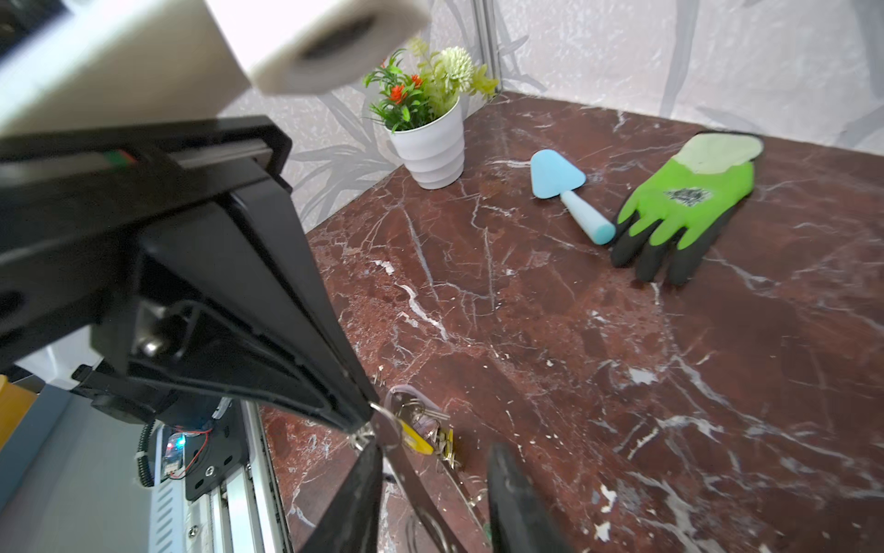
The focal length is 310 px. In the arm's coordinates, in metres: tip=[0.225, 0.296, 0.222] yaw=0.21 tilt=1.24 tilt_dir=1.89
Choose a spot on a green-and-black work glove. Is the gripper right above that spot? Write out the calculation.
Green-and-black work glove: pixel (684, 201)
Where the gripper would land: (512, 538)
Offset right in the image ≈ 0.252 m
Offset up in the image ≈ 0.276 m
Image right, in the arm's axes = (cos(yaw), sin(yaw)) = (cos(0.21), sin(0.21)) = (0.978, 0.208)
Image up, in the arm's axes = (-sin(yaw), cos(yaw)) = (-0.208, 0.978)
Move = offset right * image right + offset up * image up = 0.252 * (0.978, 0.208) + 0.276 * (-0.208, 0.978) = (0.189, 0.322) m
New position = tip + move = (0.225, 0.296) + (0.189, 0.322) = (0.414, 0.618) m
Distance to move = sqrt(0.189^2 + 0.322^2) = 0.373 m
Lined up (within 0.02 m)? 0.373 >= 0.02, so no
